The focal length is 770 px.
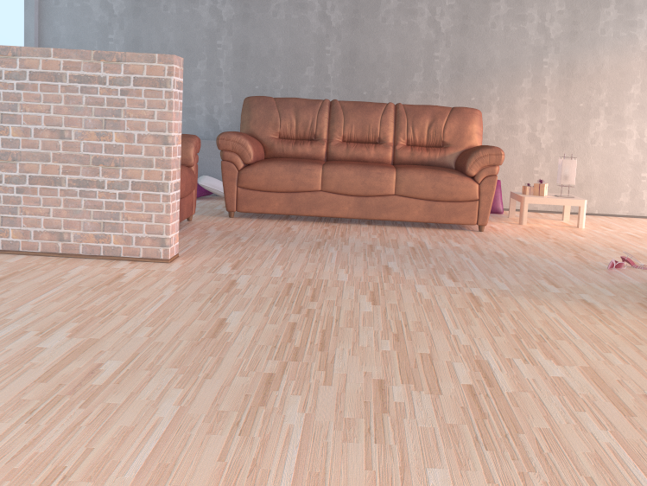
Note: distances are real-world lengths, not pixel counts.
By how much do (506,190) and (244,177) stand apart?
9.58 feet

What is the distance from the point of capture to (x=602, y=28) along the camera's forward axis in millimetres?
7186

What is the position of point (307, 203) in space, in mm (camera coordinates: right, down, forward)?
(-117, -300, 5831)

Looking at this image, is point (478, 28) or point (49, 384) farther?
point (478, 28)

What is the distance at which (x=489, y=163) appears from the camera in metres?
5.71

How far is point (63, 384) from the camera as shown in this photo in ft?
7.13

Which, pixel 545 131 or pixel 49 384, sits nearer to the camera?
pixel 49 384

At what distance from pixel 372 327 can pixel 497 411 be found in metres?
0.87

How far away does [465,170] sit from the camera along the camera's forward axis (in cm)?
576

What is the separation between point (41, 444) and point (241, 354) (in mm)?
832

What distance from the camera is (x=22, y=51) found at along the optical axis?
387 centimetres

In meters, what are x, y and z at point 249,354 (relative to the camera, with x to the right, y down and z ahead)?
(-0.24, 0.36, 2.51)

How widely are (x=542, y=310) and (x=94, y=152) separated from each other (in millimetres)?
2328

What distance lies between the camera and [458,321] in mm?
3074

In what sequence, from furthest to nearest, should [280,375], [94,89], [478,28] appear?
[478,28]
[94,89]
[280,375]

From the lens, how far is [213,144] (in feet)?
24.2

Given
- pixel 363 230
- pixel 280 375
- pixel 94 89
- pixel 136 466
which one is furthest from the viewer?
pixel 363 230

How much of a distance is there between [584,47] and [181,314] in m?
5.65

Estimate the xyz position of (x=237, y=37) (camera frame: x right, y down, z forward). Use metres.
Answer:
(-0.83, -1.98, 7.38)

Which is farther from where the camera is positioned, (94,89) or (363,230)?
(363,230)

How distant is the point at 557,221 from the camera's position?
6.75 meters

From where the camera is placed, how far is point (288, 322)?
2.93m

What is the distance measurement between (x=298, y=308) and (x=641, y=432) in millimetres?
1513
